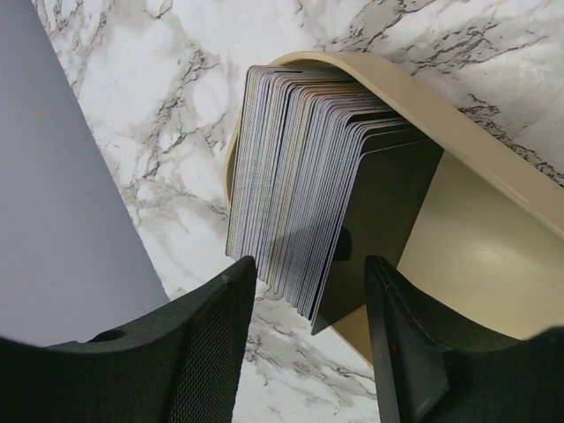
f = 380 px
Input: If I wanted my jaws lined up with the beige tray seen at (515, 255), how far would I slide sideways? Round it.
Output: 0.08m right or so.
